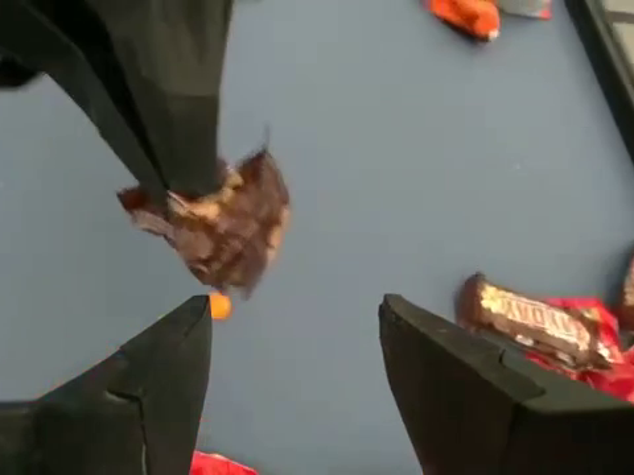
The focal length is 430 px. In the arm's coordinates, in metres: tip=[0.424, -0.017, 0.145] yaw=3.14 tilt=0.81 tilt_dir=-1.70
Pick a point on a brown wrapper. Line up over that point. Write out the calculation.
Brown wrapper: pixel (222, 228)
Going straight down, the gripper lands at: (241, 382)
Offset right in the image ≈ -0.020 m
Offset up in the image ≈ 0.020 m
Image right, in the arm's axes = (cos(yaw), sin(yaw)) = (cos(3.14), sin(3.14)) = (-1.000, 0.002)
Image up, in the arm's axes = (-sin(yaw), cos(yaw)) = (-0.002, -1.000)
Move = offset right · image right + offset up · image up = -0.020 · (-1.000, 0.002) + 0.020 · (-0.002, -1.000) = (0.020, -0.020) m
Target = tip + move = (0.424, -0.017) + (0.020, -0.020) = (0.444, -0.037) m
Distance to move = √(0.020² + (-0.020)²) = 0.028 m
Lined up before moving (within 0.02 m)? 0.028 ≥ 0.02, so no
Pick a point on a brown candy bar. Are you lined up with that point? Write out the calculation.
Brown candy bar: pixel (554, 331)
Going straight down, the gripper lands at: (241, 382)
Offset right in the image ≈ 0.191 m
Offset up in the image ≈ 0.030 m
Image right, in the arm's axes = (cos(yaw), sin(yaw)) = (cos(3.14), sin(3.14)) = (-1.000, 0.002)
Image up, in the arm's axes = (-sin(yaw), cos(yaw)) = (-0.002, -1.000)
Move = offset right · image right + offset up · image up = 0.191 · (-1.000, 0.002) + 0.030 · (-0.002, -1.000) = (-0.191, -0.030) m
Target = tip + move = (0.424, -0.017) + (-0.191, -0.030) = (0.233, -0.047) m
Distance to move = √((-0.191)² + (-0.030)²) = 0.193 m
Lined up (within 0.02 m)? 0.193 ≥ 0.02, so no
